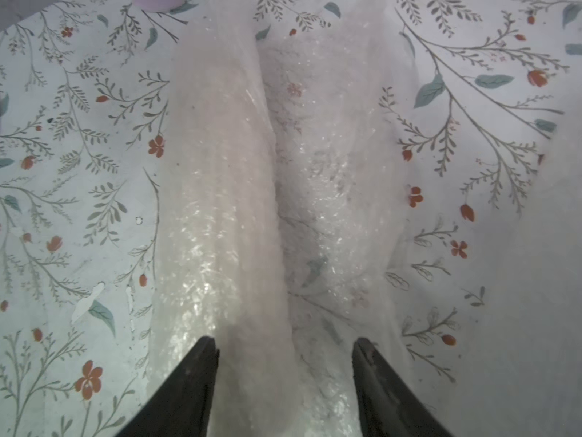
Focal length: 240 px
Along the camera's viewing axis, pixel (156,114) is 214 millimeters out.
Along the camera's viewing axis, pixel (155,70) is 228 millimeters out.
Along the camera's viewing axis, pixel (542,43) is 219 millimeters out.
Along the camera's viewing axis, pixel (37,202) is 194 millimeters out.
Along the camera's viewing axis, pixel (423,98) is 208 millimeters out.
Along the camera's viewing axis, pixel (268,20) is 240 millimeters out.
